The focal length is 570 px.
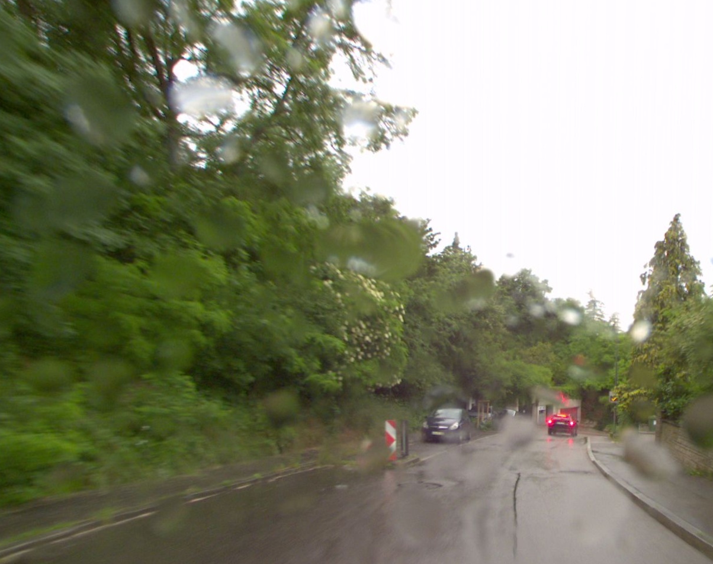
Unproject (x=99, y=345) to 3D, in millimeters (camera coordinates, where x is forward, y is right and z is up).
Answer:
(12848, -4971, -1376)

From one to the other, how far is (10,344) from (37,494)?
401 centimetres

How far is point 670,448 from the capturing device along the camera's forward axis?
12.6 meters

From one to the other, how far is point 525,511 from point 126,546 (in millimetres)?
7025

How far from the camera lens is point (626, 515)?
23.6 feet

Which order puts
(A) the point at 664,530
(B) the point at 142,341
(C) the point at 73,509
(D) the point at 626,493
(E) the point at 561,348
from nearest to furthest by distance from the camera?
(A) the point at 664,530 < (C) the point at 73,509 < (D) the point at 626,493 < (B) the point at 142,341 < (E) the point at 561,348

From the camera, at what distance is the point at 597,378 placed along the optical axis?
207ft

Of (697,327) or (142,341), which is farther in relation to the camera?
(142,341)

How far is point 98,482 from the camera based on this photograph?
9520 mm

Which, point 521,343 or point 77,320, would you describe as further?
point 521,343

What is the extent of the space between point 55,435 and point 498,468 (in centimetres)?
943

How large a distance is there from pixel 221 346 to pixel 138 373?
2.03 meters

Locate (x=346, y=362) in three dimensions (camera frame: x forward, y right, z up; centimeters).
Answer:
(1884, -17, -258)

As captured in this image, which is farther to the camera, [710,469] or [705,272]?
[705,272]

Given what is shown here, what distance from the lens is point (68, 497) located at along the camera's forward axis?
8.67 meters

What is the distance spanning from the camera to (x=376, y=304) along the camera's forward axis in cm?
1893

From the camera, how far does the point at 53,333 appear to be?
1057cm

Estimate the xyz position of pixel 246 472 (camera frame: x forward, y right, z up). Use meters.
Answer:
(11.77, -2.15, -3.81)

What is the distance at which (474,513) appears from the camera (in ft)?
25.0

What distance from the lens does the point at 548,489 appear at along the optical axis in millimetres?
9884

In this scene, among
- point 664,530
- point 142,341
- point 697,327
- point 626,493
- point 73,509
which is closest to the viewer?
point 664,530

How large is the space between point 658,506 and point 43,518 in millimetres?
8067

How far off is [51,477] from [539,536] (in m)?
6.87
